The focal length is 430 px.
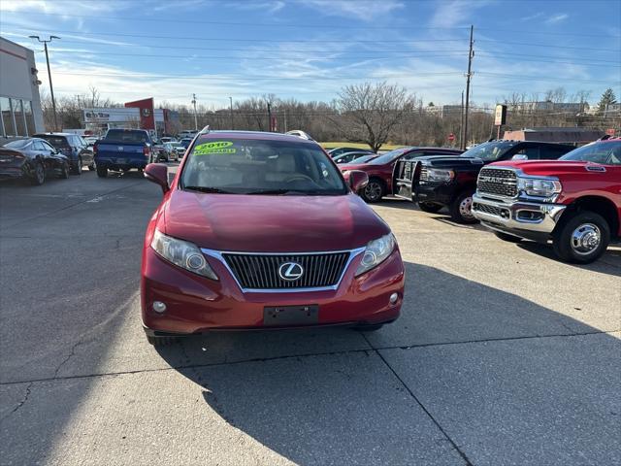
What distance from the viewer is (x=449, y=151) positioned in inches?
499

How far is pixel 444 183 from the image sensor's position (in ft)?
29.9

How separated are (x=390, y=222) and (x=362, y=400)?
6.73 m

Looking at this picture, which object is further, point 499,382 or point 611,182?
point 611,182

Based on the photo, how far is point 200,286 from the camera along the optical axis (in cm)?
275

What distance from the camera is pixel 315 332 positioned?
12.7 feet

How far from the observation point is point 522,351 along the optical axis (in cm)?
361

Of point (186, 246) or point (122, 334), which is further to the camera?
point (122, 334)

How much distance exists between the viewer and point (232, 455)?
2.36 meters

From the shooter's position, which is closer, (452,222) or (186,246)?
(186,246)

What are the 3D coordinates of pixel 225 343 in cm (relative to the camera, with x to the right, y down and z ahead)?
(-72, 93, 364)

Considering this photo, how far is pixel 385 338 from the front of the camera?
380 centimetres

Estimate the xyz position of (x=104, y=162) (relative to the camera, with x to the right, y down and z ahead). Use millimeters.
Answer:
(-8573, -2925, 17859)

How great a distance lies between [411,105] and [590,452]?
3987 centimetres

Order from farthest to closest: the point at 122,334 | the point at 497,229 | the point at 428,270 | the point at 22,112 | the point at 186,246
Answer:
the point at 22,112
the point at 497,229
the point at 428,270
the point at 122,334
the point at 186,246

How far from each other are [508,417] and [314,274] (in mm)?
1536

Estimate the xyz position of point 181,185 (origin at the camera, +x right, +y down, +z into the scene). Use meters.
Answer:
(-1.16, -0.43, 3.88)

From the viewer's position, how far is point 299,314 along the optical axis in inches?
110

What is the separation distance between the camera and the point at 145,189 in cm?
1490

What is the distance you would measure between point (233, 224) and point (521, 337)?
110 inches

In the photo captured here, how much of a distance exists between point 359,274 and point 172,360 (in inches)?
64.2

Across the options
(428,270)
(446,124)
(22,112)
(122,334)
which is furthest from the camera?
(446,124)

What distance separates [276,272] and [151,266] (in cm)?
83
